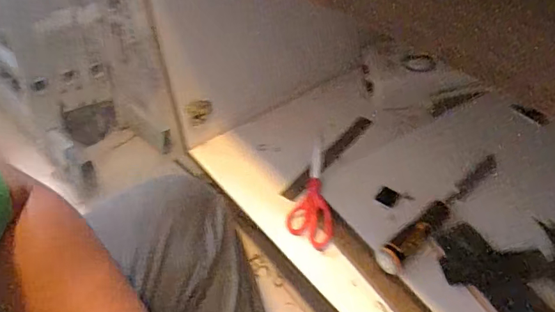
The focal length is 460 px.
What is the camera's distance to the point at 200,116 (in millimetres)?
849

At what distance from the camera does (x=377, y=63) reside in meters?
0.934

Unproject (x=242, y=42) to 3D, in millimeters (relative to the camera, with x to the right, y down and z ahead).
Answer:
(-72, -234, 947)

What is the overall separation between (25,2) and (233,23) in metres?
0.472

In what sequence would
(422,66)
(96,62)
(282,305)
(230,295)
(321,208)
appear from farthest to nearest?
1. (96,62)
2. (422,66)
3. (282,305)
4. (321,208)
5. (230,295)

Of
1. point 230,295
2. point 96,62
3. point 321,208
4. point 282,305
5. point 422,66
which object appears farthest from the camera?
point 96,62

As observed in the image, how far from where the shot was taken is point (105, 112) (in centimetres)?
112.4

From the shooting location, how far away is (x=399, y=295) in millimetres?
596

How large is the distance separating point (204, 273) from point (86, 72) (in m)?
0.732

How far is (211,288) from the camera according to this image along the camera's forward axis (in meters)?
0.500

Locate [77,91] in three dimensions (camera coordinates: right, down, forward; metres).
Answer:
(-0.475, -0.152, 1.087)

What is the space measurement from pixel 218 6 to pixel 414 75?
40.0 centimetres

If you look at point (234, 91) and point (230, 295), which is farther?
point (234, 91)

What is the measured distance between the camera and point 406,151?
752 mm

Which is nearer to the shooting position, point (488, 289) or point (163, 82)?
point (488, 289)

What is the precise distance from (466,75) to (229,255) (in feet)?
1.946

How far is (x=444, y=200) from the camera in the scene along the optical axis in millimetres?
662

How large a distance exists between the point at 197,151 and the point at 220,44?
234mm

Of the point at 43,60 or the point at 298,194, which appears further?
the point at 43,60

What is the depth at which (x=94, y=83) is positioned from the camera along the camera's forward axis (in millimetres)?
1067

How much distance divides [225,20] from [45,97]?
1.748 feet

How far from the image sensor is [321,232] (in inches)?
27.77

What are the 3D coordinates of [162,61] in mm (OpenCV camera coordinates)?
(-251, -206, 1001)
